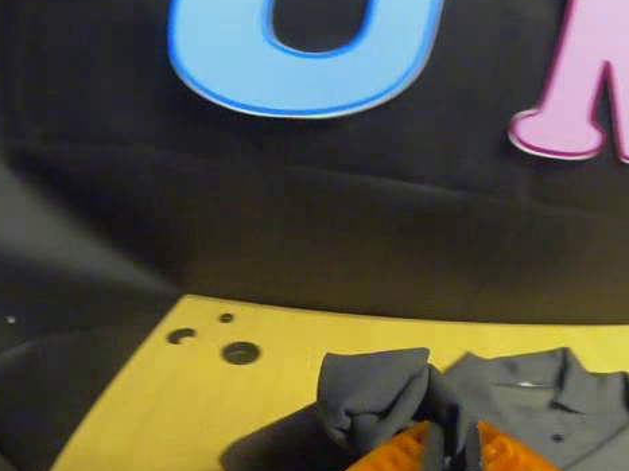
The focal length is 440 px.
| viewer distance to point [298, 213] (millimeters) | 537 |
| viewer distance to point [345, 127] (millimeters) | 467 |
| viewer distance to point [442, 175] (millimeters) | 481 |
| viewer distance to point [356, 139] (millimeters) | 473 |
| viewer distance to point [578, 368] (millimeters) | 467 |
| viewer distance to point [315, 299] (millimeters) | 624 |
